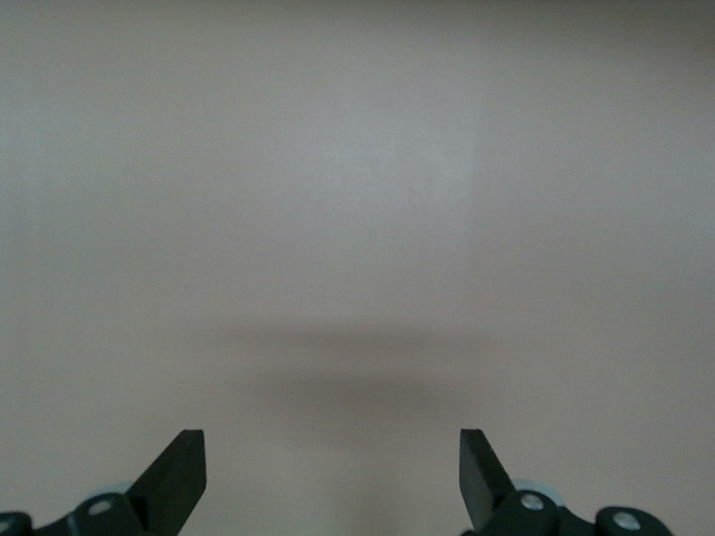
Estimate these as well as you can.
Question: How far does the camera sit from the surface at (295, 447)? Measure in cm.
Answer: Roughly 64.7 centimetres from the viewpoint.

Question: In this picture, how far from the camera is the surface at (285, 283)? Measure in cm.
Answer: 62.3 centimetres, roughly.

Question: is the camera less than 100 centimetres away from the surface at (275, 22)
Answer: Yes.

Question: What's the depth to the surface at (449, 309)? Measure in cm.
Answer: It's roughly 62.0 centimetres from the lens.

